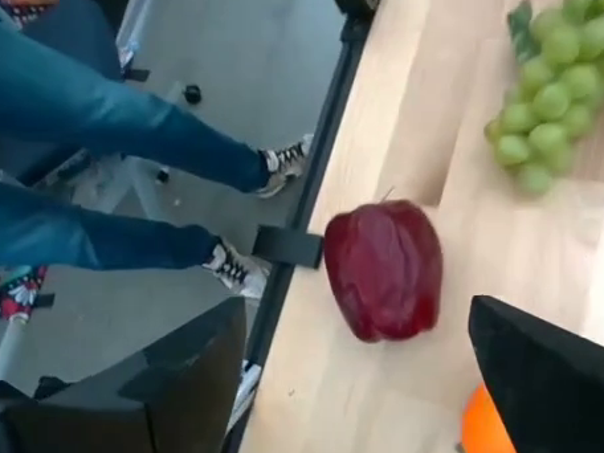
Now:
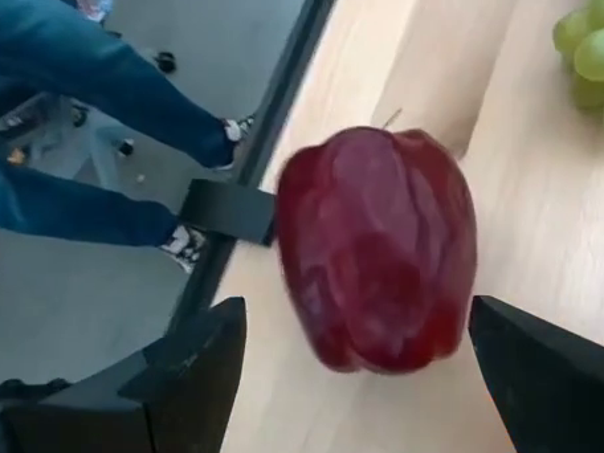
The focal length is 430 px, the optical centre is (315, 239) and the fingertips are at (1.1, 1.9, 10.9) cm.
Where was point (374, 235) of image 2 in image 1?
[381, 265]
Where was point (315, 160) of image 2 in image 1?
[347, 223]
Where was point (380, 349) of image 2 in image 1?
[392, 327]
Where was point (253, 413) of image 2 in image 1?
[317, 373]
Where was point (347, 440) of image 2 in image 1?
[377, 386]
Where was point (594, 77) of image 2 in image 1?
[504, 162]
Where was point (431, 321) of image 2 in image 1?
[416, 308]
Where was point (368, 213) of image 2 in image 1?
[377, 253]
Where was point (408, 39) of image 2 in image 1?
[398, 128]
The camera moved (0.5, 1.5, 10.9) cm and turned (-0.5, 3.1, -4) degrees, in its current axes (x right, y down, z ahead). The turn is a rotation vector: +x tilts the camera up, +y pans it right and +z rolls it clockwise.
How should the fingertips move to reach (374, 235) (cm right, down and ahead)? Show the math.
Same point in image 1: (381, 265)
Lens distortion: small
Without the rotation = (381, 265) rotated by (0.5, -3.1, 4) degrees = (356, 265)
Disparity in y = 265 − 235 = 30 px
Pixels from centre = 265 − 239 = 26 px
Depth = (focal length × move down − pixels from centre × move ahead) / disparity = (430 × 1.5 − 26 × 10.9) / 30 = (645 − 283.4) / 30 = 361.6 / 30 = 12.1 cm
Right of the camera = (x − centre x) × depth / focal length = (374 − 315) × 12.1 / 430 = 1.7 cm
Down from the camera = (y − centre y) × depth / focal length = (235 − 239) × 12.1 / 430 = -0.1 cm
Offset = (right, down, depth) − fingertips = (1.7, -0.1, 12.1) − (1.1, 1.9, 10.9) = (0.6, -2.0, 1.2) cm
Would closing now pinch that exact spot? no
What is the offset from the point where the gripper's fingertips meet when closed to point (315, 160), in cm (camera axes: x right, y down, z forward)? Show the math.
Same point in image 1: (347, 223)
Lens distortion: small
Without the rotation = (347, 223) rotated by (0.5, -3.1, 4) degrees = (325, 221)
Disparity in y = 221 − 160 = 61 px
Pixels from centre = 221 − 239 = -18 px
Depth = (focal length × move down − pixels from centre × move ahead) / disparity = (430 × 1.5 − (-18) × 10.9) / 61 = (645 − (-196.2)) / 61 = 841.2 / 61 = 13.8 cm
Right of the camera = (x − centre x) × depth / focal length = (315 − 315) × 13.8 / 430 = 0.0 cm
Down from the camera = (y − centre y) × depth / focal length = (160 − 239) × 13.8 / 430 = -2.5 cm
Offset = (right, down, depth) − fingertips = (0.0, -2.5, 13.8) − (1.1, 1.9, 10.9) = (-1.1, -4.4, 2.9) cm
Would closing now pinch that exact spot? no
